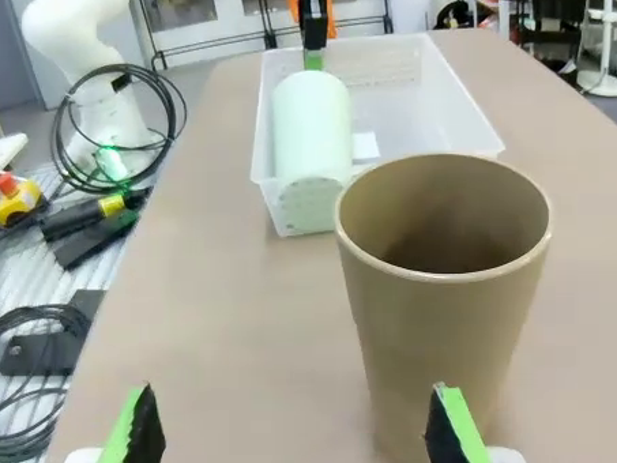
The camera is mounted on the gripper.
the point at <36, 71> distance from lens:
3.76 m
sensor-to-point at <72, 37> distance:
0.71 m
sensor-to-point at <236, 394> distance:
0.32 m
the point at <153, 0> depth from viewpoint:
3.63 m
